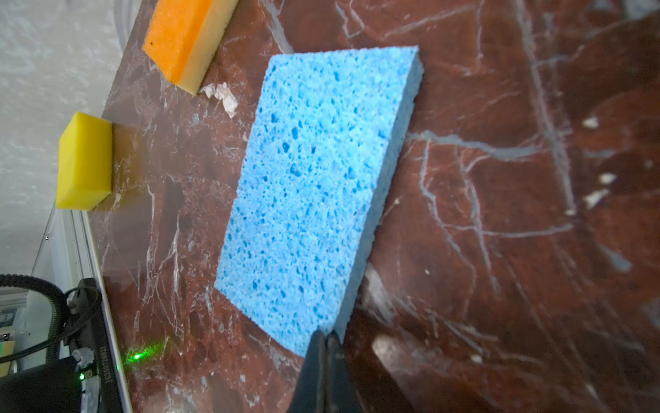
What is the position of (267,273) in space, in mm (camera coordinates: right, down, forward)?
(-25, 29, 109)

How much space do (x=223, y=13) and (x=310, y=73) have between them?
10.9 cm

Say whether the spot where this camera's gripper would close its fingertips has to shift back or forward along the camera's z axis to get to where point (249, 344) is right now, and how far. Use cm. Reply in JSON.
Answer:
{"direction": "forward", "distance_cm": 3.6}

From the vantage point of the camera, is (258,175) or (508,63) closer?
(508,63)

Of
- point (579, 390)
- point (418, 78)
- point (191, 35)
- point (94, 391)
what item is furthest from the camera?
point (94, 391)

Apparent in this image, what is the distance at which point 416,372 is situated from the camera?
85 mm

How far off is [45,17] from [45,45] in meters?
0.030

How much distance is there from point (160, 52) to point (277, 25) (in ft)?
0.337

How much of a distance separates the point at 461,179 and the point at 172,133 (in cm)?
21.7

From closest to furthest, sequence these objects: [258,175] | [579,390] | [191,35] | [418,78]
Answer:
1. [579,390]
2. [418,78]
3. [258,175]
4. [191,35]

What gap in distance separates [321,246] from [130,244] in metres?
0.226

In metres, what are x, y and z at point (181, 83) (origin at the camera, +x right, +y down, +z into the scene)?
(-0.103, -0.086, 0.171)

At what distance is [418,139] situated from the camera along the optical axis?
0.092 m

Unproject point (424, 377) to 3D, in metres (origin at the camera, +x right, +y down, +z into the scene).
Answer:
(0.037, 0.057, 0.084)

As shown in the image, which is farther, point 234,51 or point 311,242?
point 234,51

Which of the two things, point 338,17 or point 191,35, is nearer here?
point 338,17

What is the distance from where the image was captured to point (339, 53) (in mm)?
98

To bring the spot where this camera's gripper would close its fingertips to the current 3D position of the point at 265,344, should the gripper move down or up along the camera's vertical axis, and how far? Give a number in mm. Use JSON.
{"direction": "down", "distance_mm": 18}

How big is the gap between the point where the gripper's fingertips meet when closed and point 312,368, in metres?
0.023

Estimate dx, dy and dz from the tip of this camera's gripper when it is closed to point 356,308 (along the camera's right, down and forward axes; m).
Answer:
(0.016, -0.010, 0.005)

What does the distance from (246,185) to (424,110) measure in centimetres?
8.9

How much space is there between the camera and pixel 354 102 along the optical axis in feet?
0.303

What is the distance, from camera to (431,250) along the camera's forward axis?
86 millimetres

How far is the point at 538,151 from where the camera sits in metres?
0.073

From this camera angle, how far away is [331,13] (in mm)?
120

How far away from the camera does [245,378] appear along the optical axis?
129mm

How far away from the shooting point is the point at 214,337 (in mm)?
146
